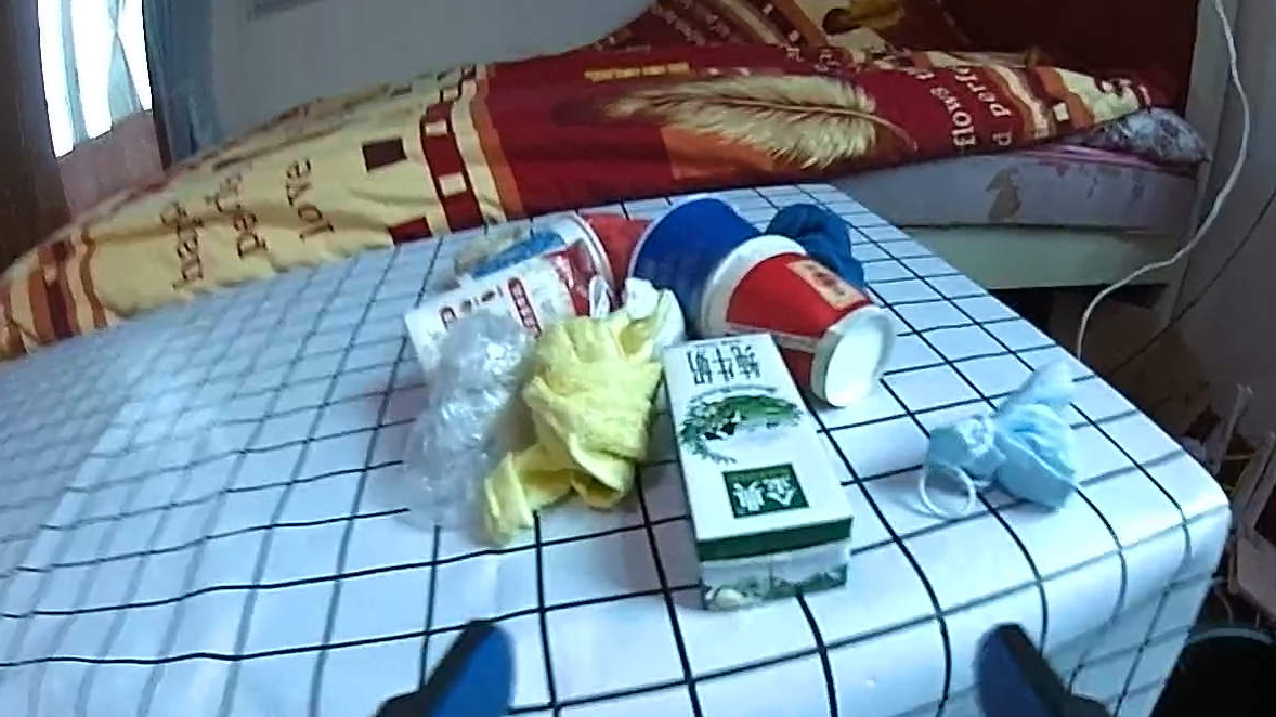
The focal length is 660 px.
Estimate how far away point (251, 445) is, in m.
0.32
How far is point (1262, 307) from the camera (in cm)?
82.2
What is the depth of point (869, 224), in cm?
56.1
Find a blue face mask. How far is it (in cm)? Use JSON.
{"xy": [1018, 450], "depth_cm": 26.0}
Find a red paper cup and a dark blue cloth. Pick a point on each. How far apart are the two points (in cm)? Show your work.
Red paper cup: pixel (832, 337), depth ≈ 29.9 cm
Dark blue cloth: pixel (825, 239), depth ≈ 42.5 cm
Gap in the image plane ≈ 9.0 cm
Depth gap = 42.5 - 29.9 = 12.6 cm
Total distance = √(gap in the image plane² + depth gap²) = √(9.0² + 12.6²) = 15.5 cm
